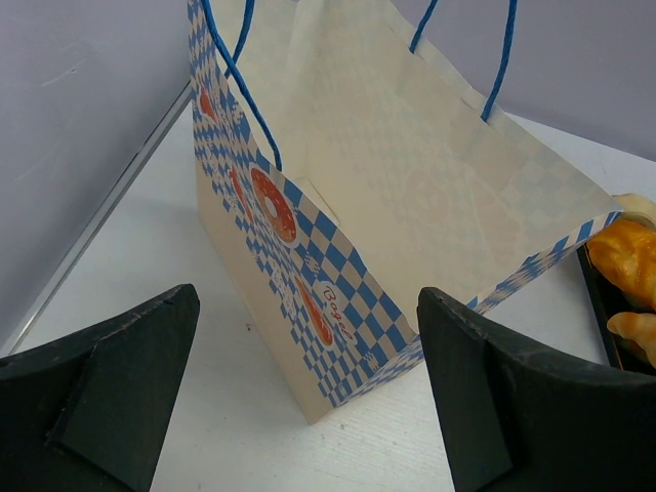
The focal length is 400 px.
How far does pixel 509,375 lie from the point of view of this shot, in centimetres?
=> I'd estimate 8 centimetres.
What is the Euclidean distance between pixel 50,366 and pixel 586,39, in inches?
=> Roughly 29 inches in a straight line.
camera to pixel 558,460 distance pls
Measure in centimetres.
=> Close to 7 centimetres.
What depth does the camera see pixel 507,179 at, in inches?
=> 10 inches, roughly.
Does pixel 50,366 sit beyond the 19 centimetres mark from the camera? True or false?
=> false
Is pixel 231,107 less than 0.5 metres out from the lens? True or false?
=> true
